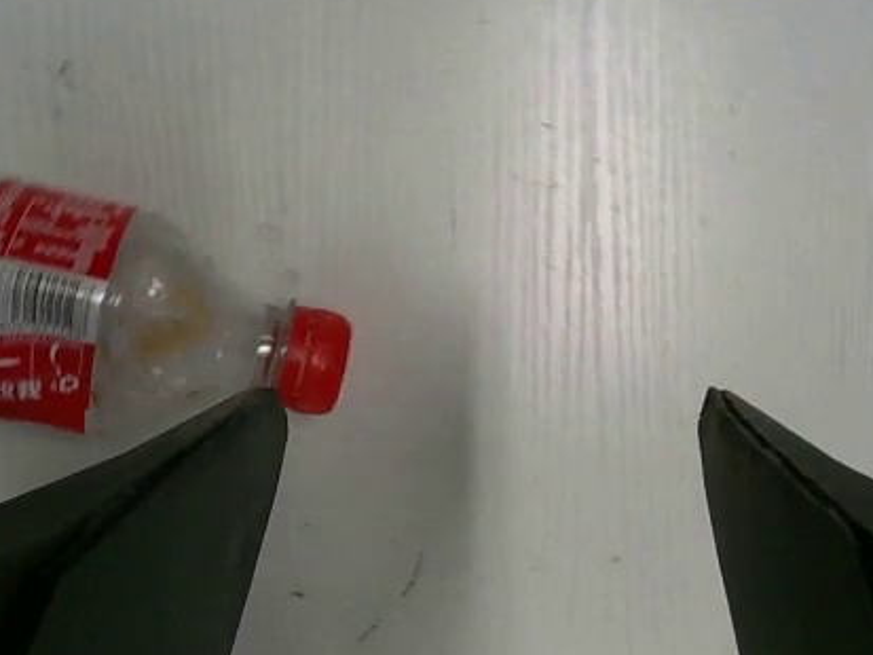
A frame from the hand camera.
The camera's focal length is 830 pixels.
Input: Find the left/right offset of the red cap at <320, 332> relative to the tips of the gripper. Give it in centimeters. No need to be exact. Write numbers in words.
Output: Left: five centimetres
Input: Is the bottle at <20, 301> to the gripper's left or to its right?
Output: Left
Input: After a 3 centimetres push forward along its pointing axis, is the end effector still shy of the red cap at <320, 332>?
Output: Yes
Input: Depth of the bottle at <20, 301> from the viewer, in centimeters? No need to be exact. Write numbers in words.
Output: Nineteen centimetres
